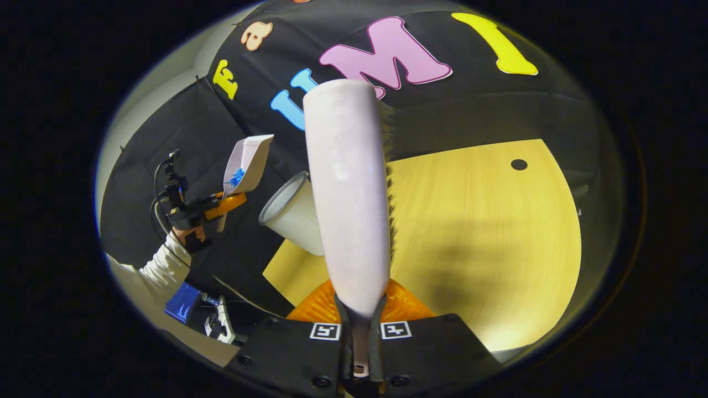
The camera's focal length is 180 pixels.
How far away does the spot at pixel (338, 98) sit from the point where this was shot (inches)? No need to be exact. I'd estimate 3 inches.
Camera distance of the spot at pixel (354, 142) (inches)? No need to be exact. 3 inches.
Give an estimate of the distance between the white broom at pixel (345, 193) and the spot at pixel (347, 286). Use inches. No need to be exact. The distance is about 2 inches.
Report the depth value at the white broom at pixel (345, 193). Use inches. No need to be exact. Roughly 3 inches.
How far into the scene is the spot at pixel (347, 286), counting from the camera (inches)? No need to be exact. That's 4 inches.
